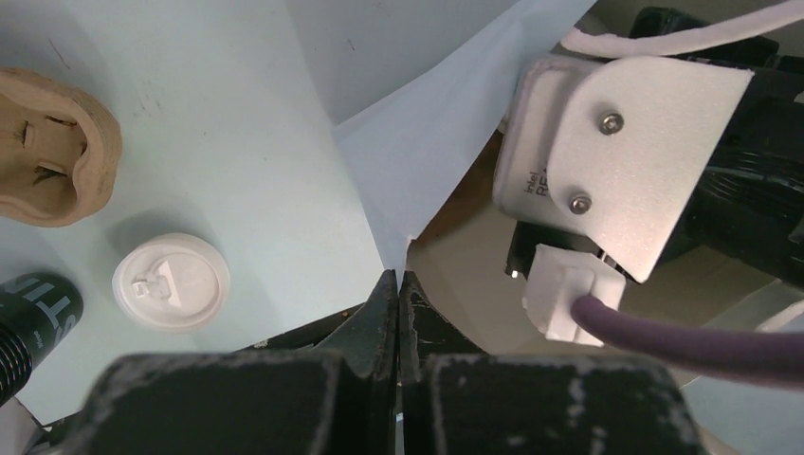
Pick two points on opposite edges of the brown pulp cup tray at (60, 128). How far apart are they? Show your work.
Physical span ≈ 10.4 cm
Edge pixels: (60, 84), (60, 226)
Span in pixels = 226 - 84 = 142 px
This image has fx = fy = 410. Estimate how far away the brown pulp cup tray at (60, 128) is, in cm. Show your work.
Distance from the camera = focal length * physical span / span in pixels = 410 * 10.4 / 142 = 30.0 cm
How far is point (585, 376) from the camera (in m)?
0.032
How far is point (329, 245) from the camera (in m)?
0.411
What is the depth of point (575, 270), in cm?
10.0
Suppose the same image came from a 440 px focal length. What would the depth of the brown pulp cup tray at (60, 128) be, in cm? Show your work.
Distance from the camera = focal length * physical span / span in pixels = 440 * 10.4 / 142 = 32.2 cm
